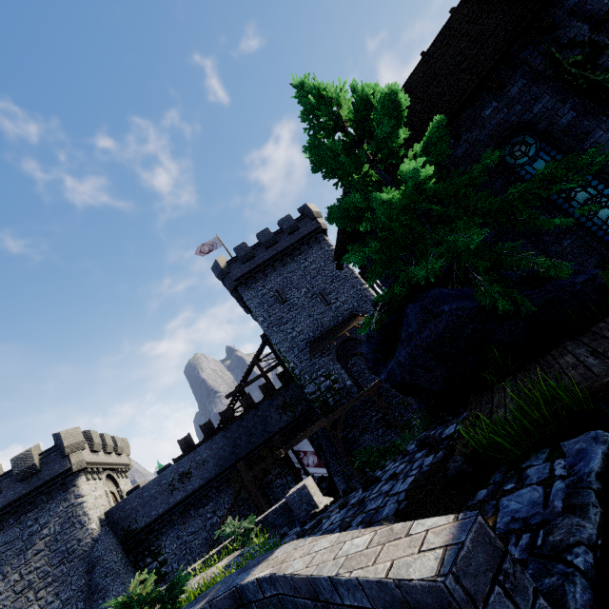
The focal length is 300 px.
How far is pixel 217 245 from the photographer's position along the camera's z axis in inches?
1235

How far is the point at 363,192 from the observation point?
24.7ft

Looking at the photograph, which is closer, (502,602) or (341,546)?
(502,602)

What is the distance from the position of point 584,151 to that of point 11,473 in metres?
35.2

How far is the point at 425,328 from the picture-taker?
6.47 meters

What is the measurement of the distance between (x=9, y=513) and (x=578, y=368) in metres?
32.9

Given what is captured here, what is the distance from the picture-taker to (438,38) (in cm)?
1014

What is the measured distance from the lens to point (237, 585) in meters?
3.18

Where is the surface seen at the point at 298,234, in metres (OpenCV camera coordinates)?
(-0.59, -6.69, 29.12)

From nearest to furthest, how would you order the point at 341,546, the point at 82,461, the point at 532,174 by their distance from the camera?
the point at 341,546
the point at 532,174
the point at 82,461

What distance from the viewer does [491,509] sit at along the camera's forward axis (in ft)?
8.86

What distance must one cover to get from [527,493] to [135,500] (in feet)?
95.7

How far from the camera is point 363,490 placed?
5.69m

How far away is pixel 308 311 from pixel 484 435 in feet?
76.4

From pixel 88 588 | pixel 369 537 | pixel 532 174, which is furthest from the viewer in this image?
pixel 88 588

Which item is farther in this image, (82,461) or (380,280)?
(82,461)

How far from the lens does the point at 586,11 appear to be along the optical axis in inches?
274

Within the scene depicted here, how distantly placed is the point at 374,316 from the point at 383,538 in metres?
5.49

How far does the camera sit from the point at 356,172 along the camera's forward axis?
769 centimetres

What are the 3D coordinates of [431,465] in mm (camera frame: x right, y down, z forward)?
(1905, 2419, 4566)

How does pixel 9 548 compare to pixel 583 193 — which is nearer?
pixel 583 193

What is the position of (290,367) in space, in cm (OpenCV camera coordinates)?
(-115, 529, 2544)

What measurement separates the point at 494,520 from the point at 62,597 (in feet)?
98.0
